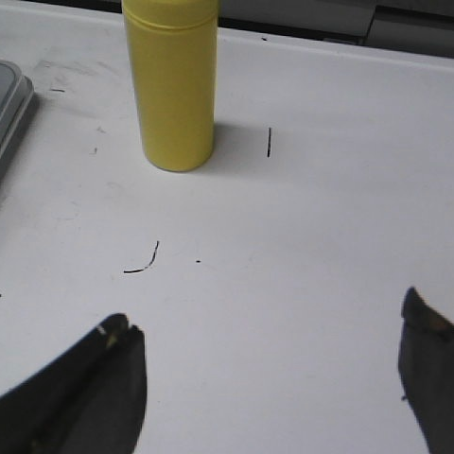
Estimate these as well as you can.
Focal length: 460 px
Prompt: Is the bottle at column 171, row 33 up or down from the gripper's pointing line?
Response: Up

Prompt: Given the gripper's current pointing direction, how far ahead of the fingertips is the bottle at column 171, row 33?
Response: 218 millimeters

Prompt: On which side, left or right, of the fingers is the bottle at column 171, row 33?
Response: Left

